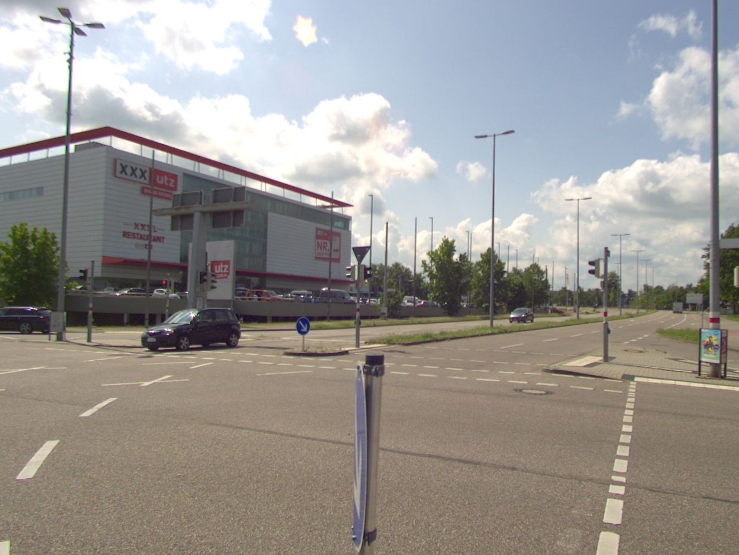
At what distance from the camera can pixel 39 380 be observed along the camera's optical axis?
425 inches

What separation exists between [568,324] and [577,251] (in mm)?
10668

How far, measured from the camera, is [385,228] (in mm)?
55772

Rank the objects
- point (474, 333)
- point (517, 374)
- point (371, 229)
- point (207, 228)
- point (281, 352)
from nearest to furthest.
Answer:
point (517, 374), point (281, 352), point (207, 228), point (474, 333), point (371, 229)

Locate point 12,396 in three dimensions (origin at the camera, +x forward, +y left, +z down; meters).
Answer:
(8.89, 5.63, 1.83)

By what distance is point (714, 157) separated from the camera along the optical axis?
46.7 feet

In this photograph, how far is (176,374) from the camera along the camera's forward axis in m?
12.2

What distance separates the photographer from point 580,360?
16885mm

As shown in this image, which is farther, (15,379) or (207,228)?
(207,228)

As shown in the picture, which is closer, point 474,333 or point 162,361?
point 162,361

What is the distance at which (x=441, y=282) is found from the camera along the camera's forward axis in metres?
72.2

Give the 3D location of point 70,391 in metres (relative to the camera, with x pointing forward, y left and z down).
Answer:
(9.43, 5.03, 1.86)

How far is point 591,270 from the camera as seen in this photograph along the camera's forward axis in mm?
17013

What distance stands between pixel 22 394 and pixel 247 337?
13.5 meters

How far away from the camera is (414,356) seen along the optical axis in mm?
18101

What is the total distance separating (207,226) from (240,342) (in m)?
5.93

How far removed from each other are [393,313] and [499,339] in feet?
108

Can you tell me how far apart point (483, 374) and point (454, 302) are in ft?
191

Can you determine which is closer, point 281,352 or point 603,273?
point 603,273

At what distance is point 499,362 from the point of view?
53.6 ft

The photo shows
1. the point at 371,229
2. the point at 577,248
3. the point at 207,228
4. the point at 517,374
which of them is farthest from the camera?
the point at 371,229

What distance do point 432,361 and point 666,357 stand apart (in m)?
9.13

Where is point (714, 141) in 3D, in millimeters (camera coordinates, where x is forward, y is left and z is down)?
(14266, -9236, -3543)
